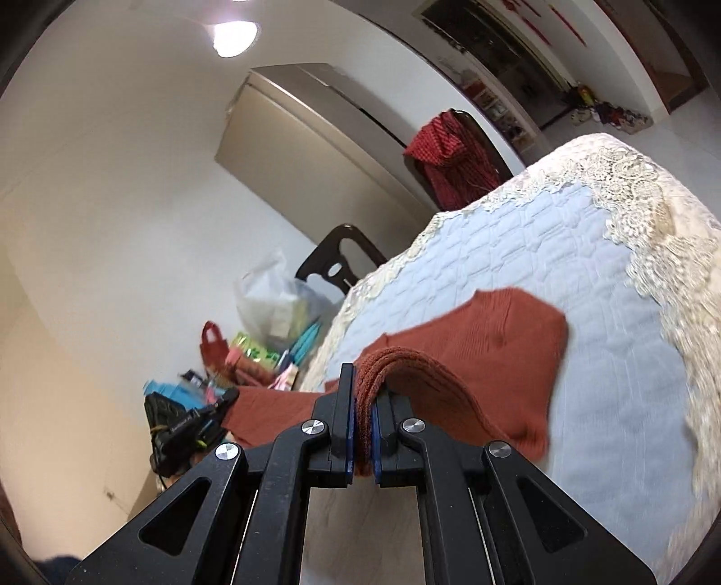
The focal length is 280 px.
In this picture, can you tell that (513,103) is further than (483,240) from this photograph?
Yes

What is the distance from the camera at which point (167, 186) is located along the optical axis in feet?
3.519

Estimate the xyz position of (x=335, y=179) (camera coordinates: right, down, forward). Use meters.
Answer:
(-0.104, -0.563, 1.186)

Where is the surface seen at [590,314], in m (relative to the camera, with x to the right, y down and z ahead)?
(0.201, 0.011, 0.178)

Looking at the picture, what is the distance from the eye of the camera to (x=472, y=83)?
2.035 metres

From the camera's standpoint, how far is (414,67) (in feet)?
4.291

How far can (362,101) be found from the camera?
137.6 cm

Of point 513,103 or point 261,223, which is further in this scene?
point 513,103

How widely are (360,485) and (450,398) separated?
213 millimetres

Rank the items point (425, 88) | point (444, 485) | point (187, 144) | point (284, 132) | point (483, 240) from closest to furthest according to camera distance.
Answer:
1. point (444, 485)
2. point (483, 240)
3. point (284, 132)
4. point (187, 144)
5. point (425, 88)

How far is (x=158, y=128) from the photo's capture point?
1.090 meters

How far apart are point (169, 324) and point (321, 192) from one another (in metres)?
0.907

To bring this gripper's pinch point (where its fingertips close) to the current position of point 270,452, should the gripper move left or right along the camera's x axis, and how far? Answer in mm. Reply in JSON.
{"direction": "left", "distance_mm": 27}

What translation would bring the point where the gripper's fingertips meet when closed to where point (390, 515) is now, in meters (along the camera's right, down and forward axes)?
(0.028, 0.161, 0.071)

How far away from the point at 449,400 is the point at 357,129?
1.298 metres

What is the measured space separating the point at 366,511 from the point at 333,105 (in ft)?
4.799

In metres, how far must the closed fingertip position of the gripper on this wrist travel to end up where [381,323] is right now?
0.402

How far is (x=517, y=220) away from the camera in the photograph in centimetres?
36.3

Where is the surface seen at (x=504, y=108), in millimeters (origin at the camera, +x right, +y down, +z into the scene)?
(1543, -2045, 2092)

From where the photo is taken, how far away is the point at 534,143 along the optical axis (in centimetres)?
214.6

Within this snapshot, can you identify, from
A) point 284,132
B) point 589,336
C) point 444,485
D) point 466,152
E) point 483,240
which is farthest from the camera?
point 284,132

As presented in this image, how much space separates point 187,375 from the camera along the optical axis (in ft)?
2.700

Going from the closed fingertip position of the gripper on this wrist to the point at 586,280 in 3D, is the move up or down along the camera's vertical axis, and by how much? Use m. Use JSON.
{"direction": "up", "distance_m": 0.058}

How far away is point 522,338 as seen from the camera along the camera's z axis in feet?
0.740

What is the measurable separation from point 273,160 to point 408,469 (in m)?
1.437

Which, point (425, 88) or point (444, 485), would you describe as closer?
point (444, 485)

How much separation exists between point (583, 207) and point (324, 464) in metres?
0.374
